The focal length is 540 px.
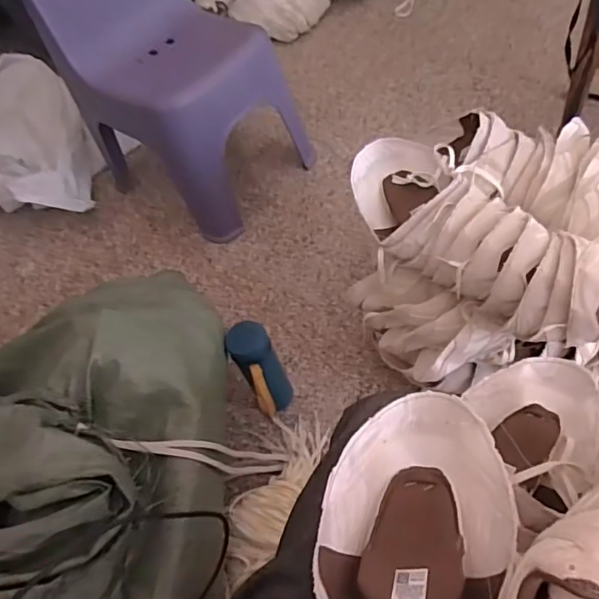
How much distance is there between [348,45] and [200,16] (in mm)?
542

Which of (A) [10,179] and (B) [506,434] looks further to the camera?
(A) [10,179]

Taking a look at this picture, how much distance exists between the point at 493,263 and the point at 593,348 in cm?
21.5

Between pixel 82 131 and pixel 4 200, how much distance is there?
0.222 meters

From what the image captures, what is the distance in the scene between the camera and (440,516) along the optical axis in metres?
0.399

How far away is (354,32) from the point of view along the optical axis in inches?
62.08

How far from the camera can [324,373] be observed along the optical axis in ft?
3.280

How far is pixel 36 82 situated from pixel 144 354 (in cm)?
89.7

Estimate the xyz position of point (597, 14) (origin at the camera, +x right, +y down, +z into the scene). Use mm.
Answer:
(556, -529, 953)

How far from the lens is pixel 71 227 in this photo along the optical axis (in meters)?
1.282

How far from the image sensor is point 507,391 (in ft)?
1.892

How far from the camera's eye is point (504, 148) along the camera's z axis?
77.1 cm

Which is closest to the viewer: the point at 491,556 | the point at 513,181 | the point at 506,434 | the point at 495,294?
the point at 491,556

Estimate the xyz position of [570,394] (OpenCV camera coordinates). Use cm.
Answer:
(29.3, 10.3, 54.1)

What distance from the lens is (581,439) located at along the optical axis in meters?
0.490

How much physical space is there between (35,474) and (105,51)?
82.8 centimetres

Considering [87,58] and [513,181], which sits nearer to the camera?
[513,181]

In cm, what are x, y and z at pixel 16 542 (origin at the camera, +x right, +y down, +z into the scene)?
(-28.4, 25.0, 58.9)

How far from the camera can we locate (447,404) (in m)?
0.452

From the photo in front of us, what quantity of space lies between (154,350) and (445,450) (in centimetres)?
42.1

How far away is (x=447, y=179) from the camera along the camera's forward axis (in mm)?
776

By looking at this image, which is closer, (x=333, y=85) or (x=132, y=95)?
(x=132, y=95)

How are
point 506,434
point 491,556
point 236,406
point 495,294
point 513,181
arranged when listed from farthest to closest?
point 236,406 → point 513,181 → point 495,294 → point 506,434 → point 491,556
